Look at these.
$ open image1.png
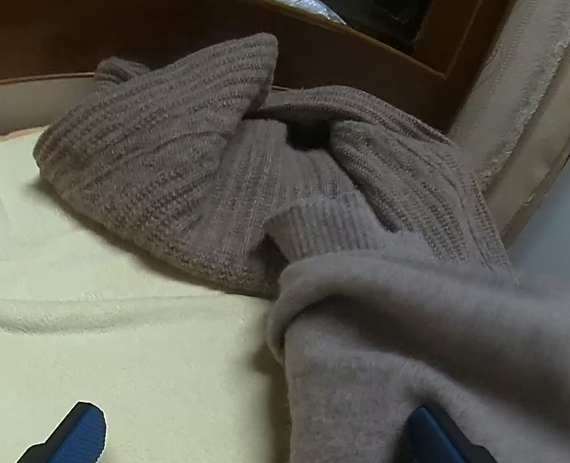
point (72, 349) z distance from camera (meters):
0.136
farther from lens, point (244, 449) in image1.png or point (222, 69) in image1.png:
point (222, 69) in image1.png
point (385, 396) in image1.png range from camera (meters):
0.107
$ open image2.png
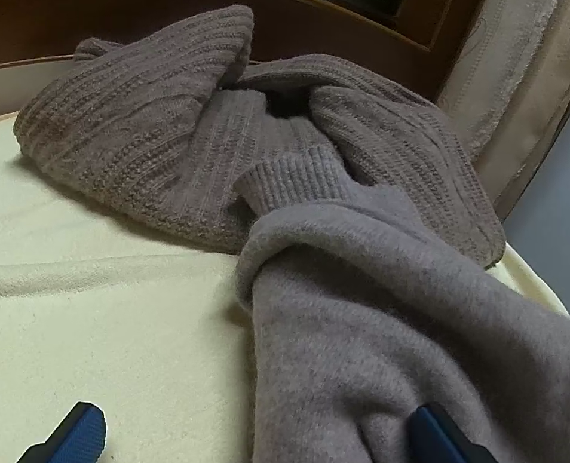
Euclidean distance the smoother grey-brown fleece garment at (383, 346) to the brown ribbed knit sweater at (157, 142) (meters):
0.155
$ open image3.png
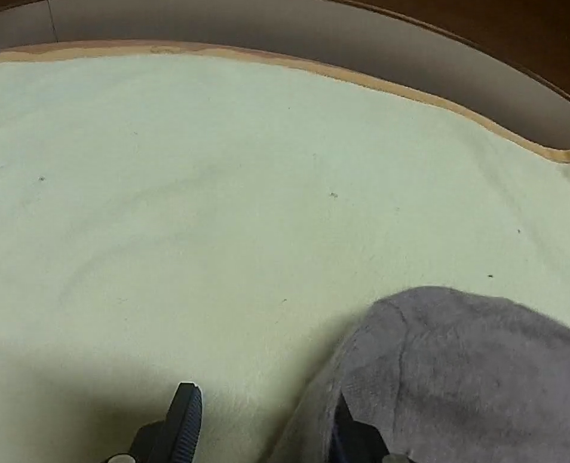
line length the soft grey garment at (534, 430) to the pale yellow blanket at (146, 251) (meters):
0.182
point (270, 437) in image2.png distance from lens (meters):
0.097
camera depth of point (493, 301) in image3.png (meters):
0.142
